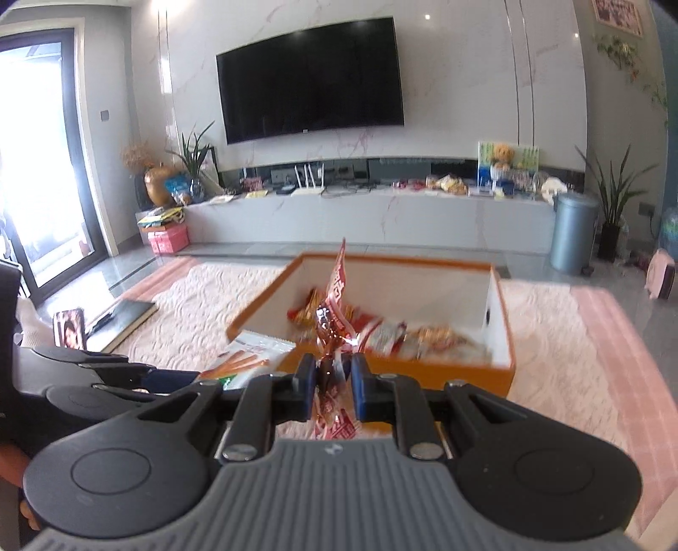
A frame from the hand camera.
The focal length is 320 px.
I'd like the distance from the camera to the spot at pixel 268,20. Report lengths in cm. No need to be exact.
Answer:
149 centimetres
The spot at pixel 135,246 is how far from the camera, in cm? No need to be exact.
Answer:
243 centimetres
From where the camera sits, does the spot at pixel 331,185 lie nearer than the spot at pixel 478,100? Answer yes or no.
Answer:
No
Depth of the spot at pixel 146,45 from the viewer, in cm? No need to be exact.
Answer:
175 centimetres
